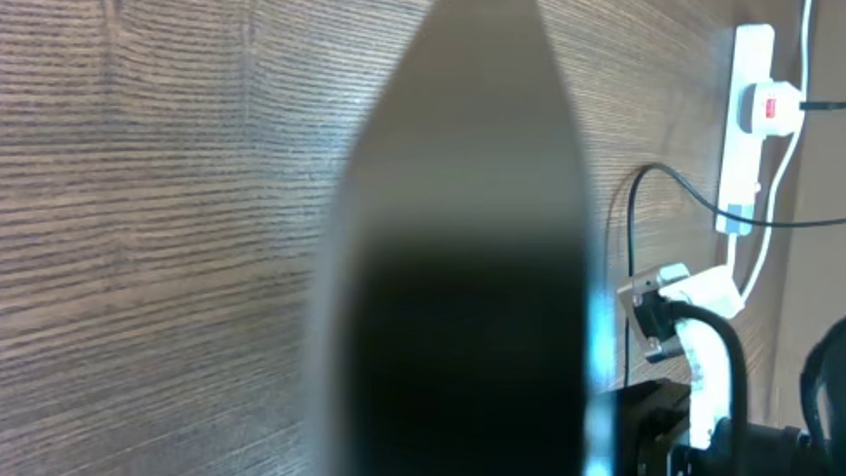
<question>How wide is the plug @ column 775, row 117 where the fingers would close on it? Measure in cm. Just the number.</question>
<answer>4.5</answer>
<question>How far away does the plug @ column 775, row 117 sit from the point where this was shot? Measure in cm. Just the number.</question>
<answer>50.9</answer>
